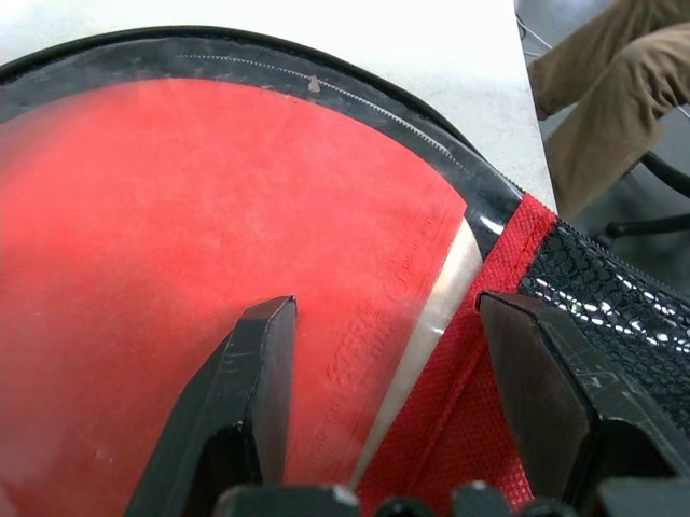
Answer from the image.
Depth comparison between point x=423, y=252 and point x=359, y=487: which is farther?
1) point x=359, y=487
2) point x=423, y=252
2
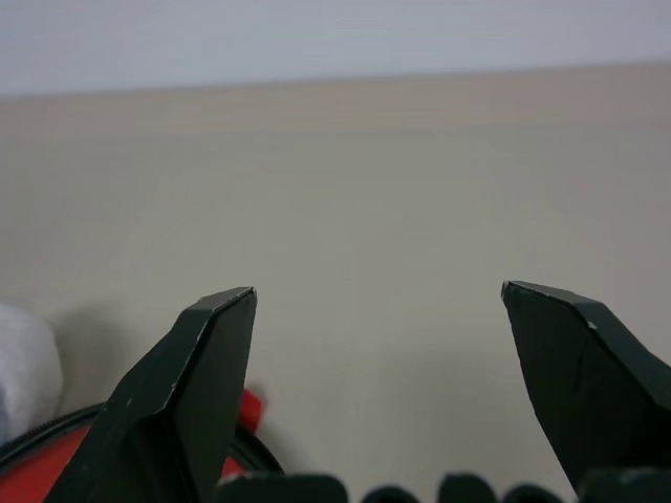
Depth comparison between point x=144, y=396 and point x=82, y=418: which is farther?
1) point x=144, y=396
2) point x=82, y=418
2
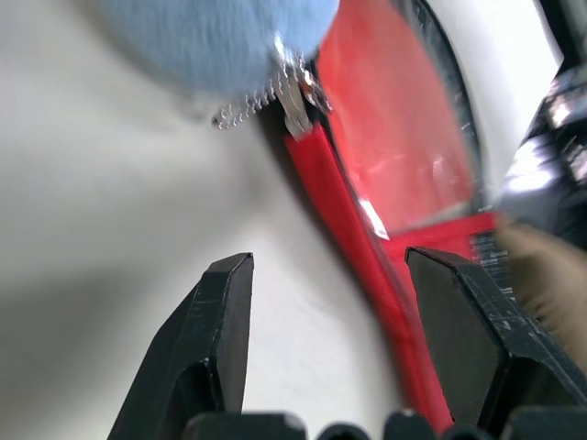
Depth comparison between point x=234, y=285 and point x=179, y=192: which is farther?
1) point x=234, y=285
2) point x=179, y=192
2
